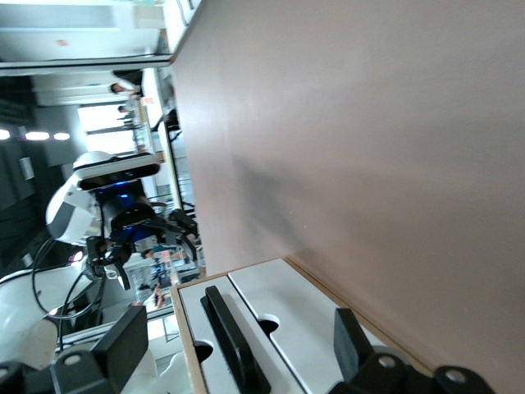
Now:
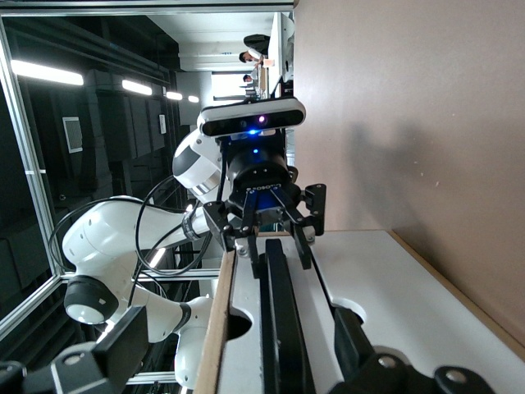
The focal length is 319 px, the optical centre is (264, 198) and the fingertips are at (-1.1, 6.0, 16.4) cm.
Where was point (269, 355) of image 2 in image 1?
[233, 359]
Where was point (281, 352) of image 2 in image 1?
[241, 353]
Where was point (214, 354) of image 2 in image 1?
[197, 371]
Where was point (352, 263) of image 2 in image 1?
[264, 288]
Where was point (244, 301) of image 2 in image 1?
[202, 334]
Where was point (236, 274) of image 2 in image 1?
[189, 317]
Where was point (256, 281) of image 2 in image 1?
[206, 318]
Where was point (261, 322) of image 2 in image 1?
[219, 344]
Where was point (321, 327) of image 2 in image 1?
[257, 337]
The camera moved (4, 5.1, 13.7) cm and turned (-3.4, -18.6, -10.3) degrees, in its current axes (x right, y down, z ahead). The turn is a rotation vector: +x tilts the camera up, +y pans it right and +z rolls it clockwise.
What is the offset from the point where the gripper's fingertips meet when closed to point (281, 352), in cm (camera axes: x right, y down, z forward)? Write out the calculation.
Match in image 1: (241, 353)
Lens distortion: small
Corrected for the turn = (241, 353) rotated by (3.4, 18.6, 10.3) degrees = (319, 335)
Disparity in x = 319 − 281 = 38 px
Pixels from centre = 319 − 264 = 55 px
Depth = (focal length × move right − pixels from centre × move ahead) ÷ disparity = (319 × 4 − 55 × 13.7) ÷ 38 = (1276 − 753.5) ÷ 38 = 522.5 ÷ 38 = 13.8 cm
Right of the camera = (x − centre x) × depth ÷ focal length = (281 − 264) × 13.8 ÷ 319 = 0.7 cm
Down from the camera = (y − centre y) × depth ÷ focal length = (352 − 198) × 13.8 ÷ 319 = 6.7 cm
From the fingertips = (right, down, depth) − fingertips = (0.7, 6.7, 13.8) − (-1.1, 6.0, 16.4) = (1.8, 0.7, -2.6) cm
Between the fingers? maybe
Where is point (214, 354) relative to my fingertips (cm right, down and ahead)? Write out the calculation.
Match in image 1: (197, 371)
Lens distortion: small
Corrected for the turn = (197, 371) rotated by (3.4, 18.6, 10.3) degrees = (275, 338)
Disparity in x = 275 − 214 = 61 px
Pixels from centre = 275 − 264 = 11 px
Depth = (focal length × move right − pixels from centre × move ahead) ÷ disparity = (319 × 4 − 11 × 13.7) ÷ 61 = (1276 − 150.7) ÷ 61 = 1125.3 ÷ 61 = 18.4 cm
Right of the camera = (x − centre x) × depth ÷ focal length = (214 − 264) × 18.4 ÷ 319 = -2.9 cm
Down from the camera = (y − centre y) × depth ÷ focal length = (354 − 198) × 18.4 ÷ 319 = 9.0 cm
From the fingertips = (right, down, depth) − fingertips = (-2.9, 9.0, 18.4) − (-1.1, 6.0, 16.4) = (-1.8, 3.0, 2.0) cm
Between the fingers? no
